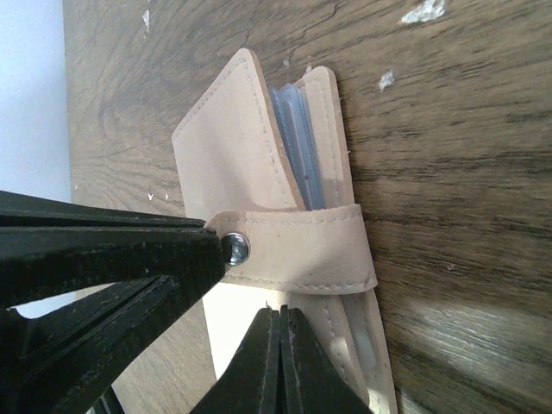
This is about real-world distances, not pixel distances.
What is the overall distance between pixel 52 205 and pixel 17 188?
547mm

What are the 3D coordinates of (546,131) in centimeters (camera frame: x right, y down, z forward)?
(4.9, -1.4, 6.0)

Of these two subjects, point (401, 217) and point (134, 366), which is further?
point (134, 366)

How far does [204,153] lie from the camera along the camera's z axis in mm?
122

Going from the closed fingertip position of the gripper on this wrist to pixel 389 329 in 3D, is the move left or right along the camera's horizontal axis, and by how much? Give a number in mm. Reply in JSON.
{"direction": "right", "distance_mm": 28}

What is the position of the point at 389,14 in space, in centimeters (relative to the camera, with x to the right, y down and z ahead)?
(2.8, -4.8, 8.2)

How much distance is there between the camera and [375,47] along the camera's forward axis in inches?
3.39

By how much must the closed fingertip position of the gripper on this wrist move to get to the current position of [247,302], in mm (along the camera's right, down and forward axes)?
(-10, -3, 17)

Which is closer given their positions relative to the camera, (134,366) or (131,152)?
(131,152)

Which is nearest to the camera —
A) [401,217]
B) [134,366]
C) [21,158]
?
[401,217]

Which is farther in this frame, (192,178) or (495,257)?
(192,178)

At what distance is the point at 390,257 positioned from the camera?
8.6cm

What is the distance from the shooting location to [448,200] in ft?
0.242

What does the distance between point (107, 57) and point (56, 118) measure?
0.304 meters

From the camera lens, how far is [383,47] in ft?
0.277

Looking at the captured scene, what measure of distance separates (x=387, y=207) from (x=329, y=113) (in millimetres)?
30

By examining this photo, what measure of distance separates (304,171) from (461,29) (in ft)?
0.158

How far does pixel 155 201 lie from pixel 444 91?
0.608 ft

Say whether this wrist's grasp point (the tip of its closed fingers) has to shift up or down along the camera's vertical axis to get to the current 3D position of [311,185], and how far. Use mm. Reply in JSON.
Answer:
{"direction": "up", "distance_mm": 40}

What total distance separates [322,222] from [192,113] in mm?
72

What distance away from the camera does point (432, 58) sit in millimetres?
75

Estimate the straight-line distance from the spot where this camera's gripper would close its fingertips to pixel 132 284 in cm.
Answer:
4.5

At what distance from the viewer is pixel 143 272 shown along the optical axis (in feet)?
0.261

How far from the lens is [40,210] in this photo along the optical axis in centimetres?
7.9

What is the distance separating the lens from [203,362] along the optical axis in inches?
6.92

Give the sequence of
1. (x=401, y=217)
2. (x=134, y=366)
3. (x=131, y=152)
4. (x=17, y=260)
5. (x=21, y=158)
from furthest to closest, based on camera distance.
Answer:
(x=21, y=158) → (x=134, y=366) → (x=131, y=152) → (x=401, y=217) → (x=17, y=260)

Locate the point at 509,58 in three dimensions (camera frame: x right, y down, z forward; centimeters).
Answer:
(4.5, -2.8, 6.4)
